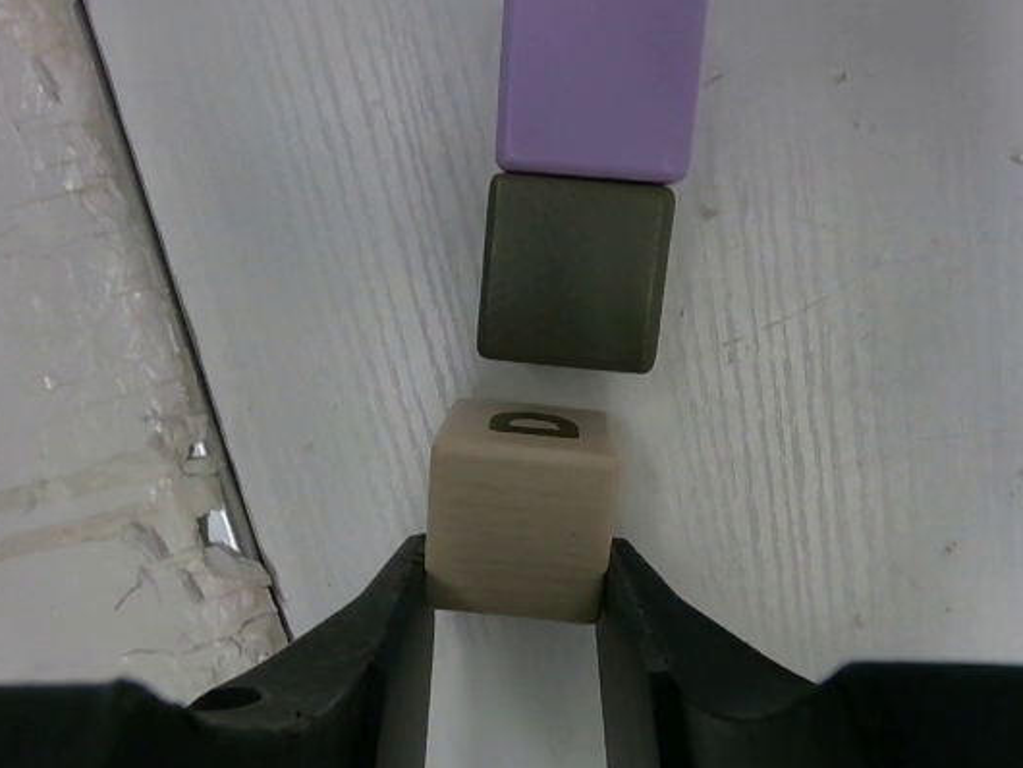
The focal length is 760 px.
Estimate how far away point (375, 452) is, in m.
0.157
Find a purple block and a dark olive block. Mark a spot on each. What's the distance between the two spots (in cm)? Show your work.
Purple block: pixel (601, 51), depth ≈ 11.0 cm
Dark olive block: pixel (576, 257), depth ≈ 11.7 cm
Offset in the image plane ≈ 2.9 cm
Depth offset = 11.7 − 11.0 = 0.7 cm
Total distance = √(offset in the image plane² + depth offset²) = √(2.9² + 0.7²) = 3.0 cm
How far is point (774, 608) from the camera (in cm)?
16.0
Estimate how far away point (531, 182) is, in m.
0.115
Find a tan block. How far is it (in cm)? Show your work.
Location: (524, 475)
Edges: (429, 501), (614, 519)
Size in pixels = √((614 − 429)² + (519 − 501)²) = 186 px
Real size ≈ 2.8 cm
Distance from the camera = focal length × real size / size in pixels = 760 × 2.8 / 186 = 11.4 cm
